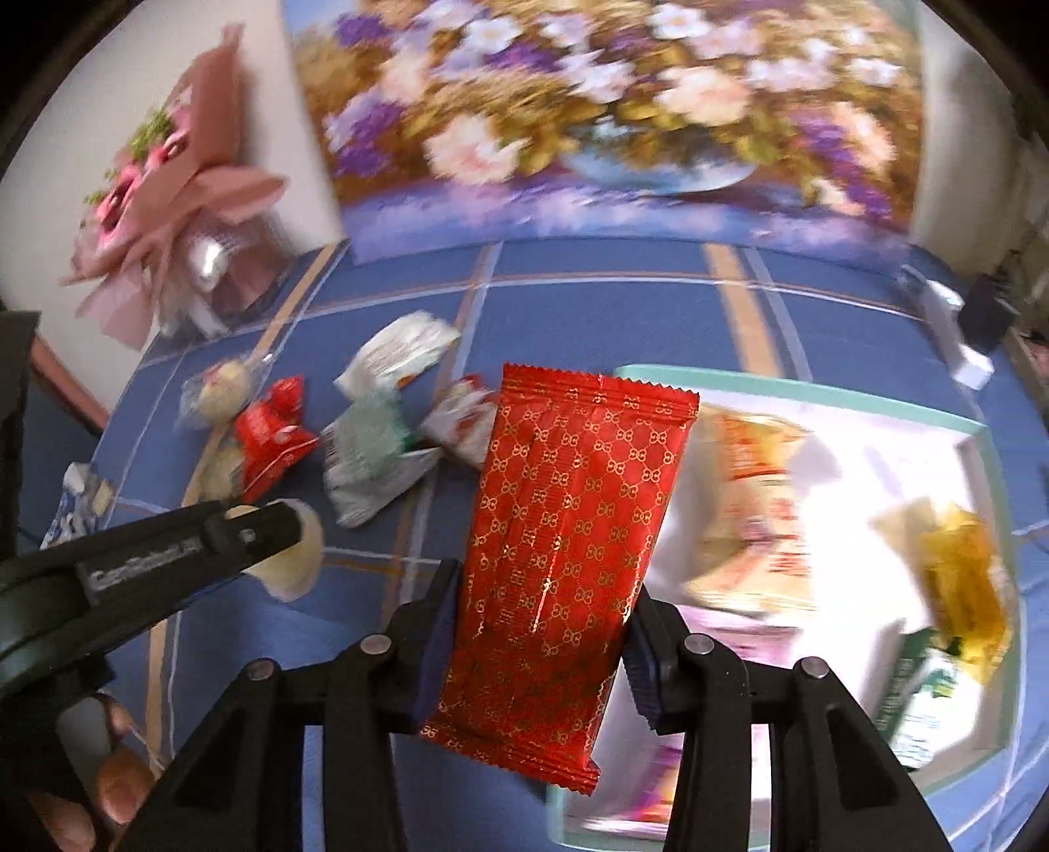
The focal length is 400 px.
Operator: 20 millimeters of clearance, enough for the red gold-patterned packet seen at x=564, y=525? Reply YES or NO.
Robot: NO
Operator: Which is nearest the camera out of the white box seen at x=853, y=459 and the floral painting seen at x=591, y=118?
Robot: white box
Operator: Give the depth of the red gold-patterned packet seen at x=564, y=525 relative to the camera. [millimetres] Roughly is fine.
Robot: 96
